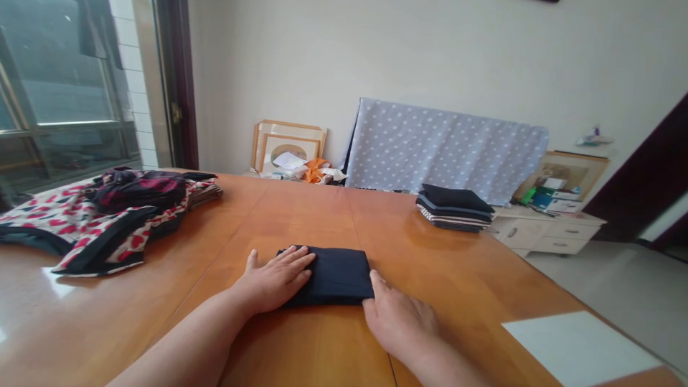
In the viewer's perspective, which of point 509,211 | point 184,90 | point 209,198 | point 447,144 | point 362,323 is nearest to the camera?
point 362,323

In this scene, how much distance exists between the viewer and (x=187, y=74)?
112.5 centimetres

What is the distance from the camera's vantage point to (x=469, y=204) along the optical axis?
2.354 ft

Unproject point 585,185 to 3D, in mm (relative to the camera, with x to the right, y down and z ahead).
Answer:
(2125, -107, 2089)

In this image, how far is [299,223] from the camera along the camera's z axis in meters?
0.627

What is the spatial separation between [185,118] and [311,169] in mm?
807

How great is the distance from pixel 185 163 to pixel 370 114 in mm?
1213

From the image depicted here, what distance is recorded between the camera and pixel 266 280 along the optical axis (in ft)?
1.113

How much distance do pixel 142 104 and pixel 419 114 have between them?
5.115 feet

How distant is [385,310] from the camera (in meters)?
0.327

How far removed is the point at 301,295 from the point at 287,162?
1335mm

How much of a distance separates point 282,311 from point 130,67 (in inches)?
63.81

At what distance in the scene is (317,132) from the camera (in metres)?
1.584

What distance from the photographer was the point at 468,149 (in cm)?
155.3

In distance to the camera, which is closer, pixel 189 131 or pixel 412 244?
pixel 412 244

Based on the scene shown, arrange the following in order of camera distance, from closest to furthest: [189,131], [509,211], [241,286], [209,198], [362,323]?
[241,286], [362,323], [209,198], [189,131], [509,211]

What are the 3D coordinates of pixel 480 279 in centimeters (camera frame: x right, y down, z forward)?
(28.8, 23.9, 50.8)

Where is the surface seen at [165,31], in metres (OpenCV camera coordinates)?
(-0.833, -1.008, 0.990)

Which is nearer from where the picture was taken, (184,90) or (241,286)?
(241,286)

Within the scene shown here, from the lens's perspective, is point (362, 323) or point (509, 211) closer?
point (362, 323)

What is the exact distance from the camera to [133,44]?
39.35 inches

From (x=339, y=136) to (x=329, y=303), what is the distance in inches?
58.99

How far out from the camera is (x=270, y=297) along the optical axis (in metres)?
0.324
